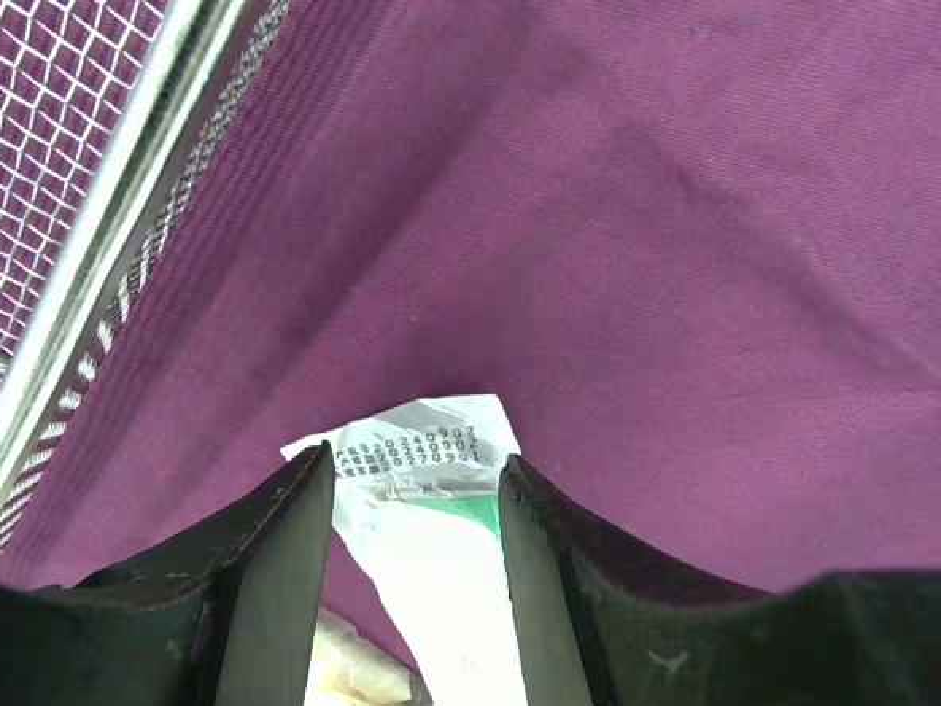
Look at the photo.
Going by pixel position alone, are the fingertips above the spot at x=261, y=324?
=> No.
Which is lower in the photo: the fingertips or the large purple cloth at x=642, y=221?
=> The fingertips.
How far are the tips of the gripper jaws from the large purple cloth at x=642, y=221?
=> ~74 millimeters.
